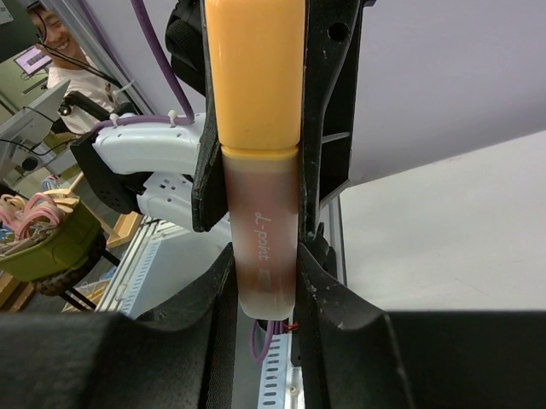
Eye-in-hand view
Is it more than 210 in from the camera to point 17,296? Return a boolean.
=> false
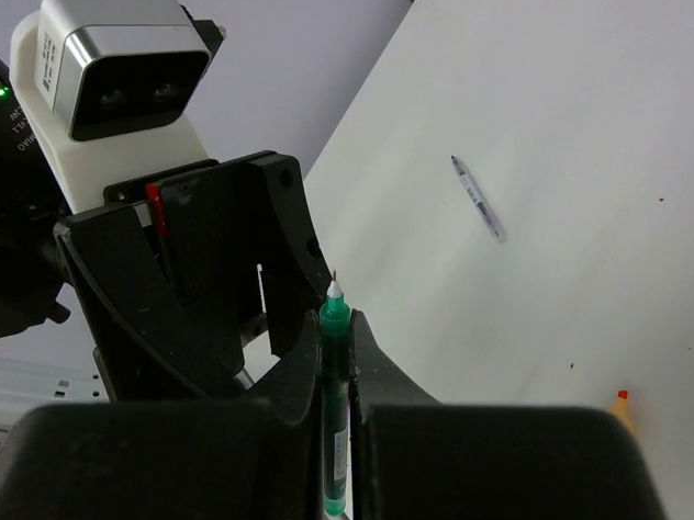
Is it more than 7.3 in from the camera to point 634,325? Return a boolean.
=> true
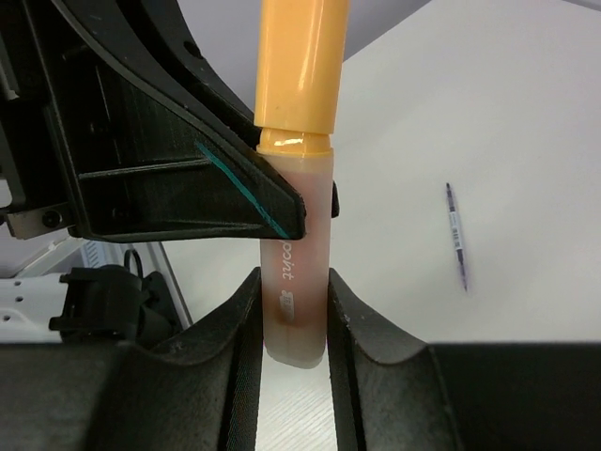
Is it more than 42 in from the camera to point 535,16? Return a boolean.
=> false
